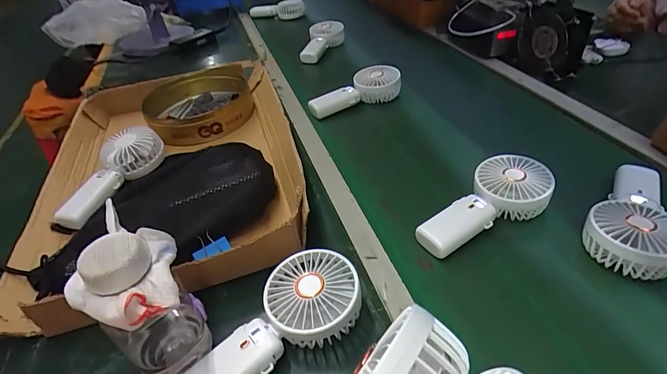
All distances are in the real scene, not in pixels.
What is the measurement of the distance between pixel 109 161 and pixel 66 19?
28.08 inches

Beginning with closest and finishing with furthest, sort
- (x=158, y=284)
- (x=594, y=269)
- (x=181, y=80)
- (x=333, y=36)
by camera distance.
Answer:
(x=158, y=284), (x=594, y=269), (x=181, y=80), (x=333, y=36)

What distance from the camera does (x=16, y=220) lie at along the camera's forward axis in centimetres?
158.6

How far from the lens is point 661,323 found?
1.282 ft

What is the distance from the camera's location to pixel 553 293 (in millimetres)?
431

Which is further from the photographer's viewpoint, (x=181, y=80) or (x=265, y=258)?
(x=181, y=80)

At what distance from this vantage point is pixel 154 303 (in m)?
0.28

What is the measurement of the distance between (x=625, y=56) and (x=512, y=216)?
0.60 metres

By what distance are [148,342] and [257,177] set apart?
213 mm

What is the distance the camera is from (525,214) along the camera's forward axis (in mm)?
462

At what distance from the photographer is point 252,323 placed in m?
0.35

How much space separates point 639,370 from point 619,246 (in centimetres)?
12.8

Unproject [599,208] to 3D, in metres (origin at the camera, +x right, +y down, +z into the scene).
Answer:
(0.290, 0.024, 0.425)

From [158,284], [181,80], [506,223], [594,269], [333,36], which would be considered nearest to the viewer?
[158,284]

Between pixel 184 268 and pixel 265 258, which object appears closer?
pixel 184 268

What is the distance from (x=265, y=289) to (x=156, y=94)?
473 millimetres

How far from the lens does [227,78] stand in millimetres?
736

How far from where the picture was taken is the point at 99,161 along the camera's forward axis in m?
0.55

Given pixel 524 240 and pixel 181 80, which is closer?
pixel 524 240

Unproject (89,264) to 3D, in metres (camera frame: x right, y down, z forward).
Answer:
(-0.166, 0.053, 0.265)

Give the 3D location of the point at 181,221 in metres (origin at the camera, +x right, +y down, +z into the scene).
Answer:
(-0.171, 0.039, 0.437)

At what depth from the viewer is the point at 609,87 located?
30.62 inches

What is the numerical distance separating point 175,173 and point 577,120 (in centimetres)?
60.9
